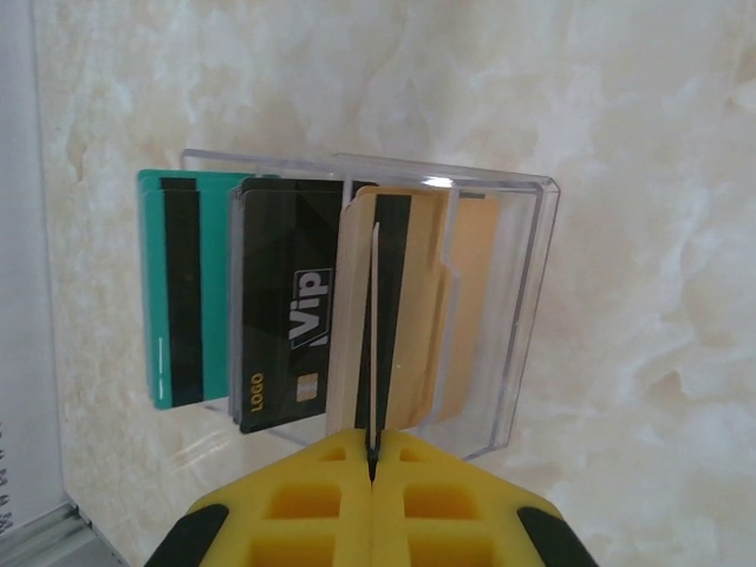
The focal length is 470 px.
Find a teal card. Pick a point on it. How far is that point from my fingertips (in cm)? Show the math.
Where the fingertips would meet: pixel (374, 457), depth ≈ 9.4 cm
Teal card: pixel (177, 295), depth ≈ 17.2 cm
Forward = object depth - fingertip depth = 17.2 - 9.4 = 7.8 cm
Right of the fingertips ≈ -7.2 cm
Down from the fingertips ≈ -3.1 cm
Total distance = √(forward² + right² + down²) = √(7.8² + (-7.2)² + (-3.1)²) = 11.1 cm
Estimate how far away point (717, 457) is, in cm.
14.4
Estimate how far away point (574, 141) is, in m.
0.150
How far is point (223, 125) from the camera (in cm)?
24.2
